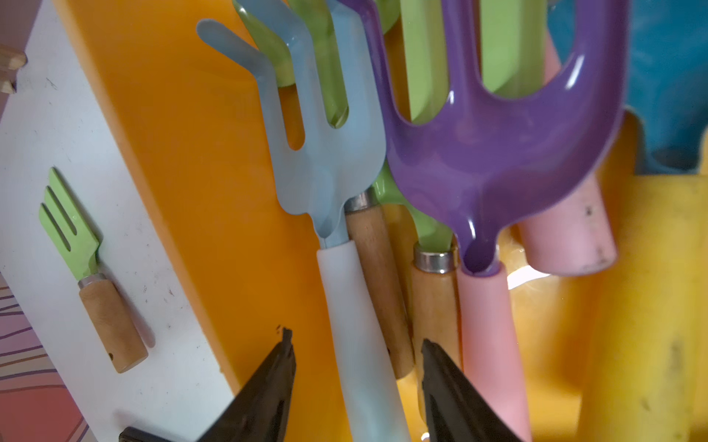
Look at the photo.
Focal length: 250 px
Prompt: remaining fingertip advance to the wooden handle seen at <114, 324> (inches)? Number only.
Response: 3.6

Prompt: Is the gripper currently to the right of the wooden handle seen at <114, 324>, so that it must move left?
Response: Yes

Prompt: Approach-axis distance from fingertips to the white handle seen at <356, 306>, please. Use inches. Number only.
Response: 0.4

Prompt: What is the up/down distance the TCP must travel in the tool frame to align with the white handle seen at <356, 306> (inches)?
Response: 0.6 up

